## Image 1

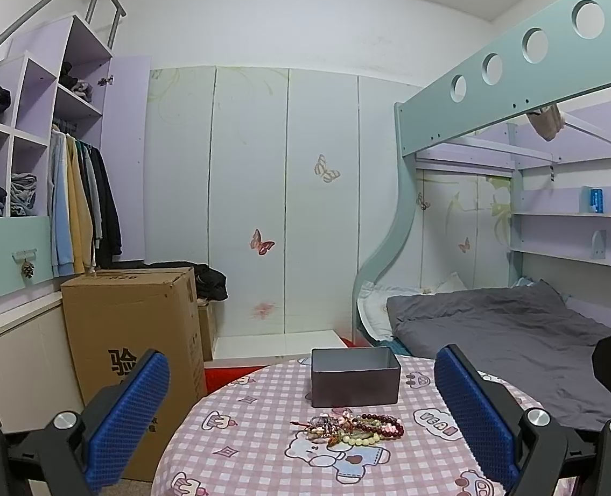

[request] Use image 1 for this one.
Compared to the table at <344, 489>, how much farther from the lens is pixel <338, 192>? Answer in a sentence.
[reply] It's 1.44 meters farther away.
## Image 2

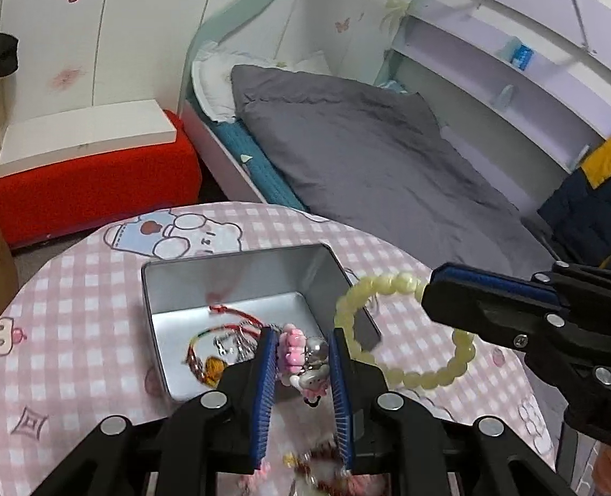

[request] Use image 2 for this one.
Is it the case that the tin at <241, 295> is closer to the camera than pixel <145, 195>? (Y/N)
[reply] Y
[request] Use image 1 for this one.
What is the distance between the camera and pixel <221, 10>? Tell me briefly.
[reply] Maybe 1.56 meters.
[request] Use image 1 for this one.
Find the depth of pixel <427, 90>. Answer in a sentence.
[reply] Its depth is about 1.38 meters.
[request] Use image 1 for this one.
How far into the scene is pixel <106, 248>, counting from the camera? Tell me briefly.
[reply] Approximately 1.34 meters.
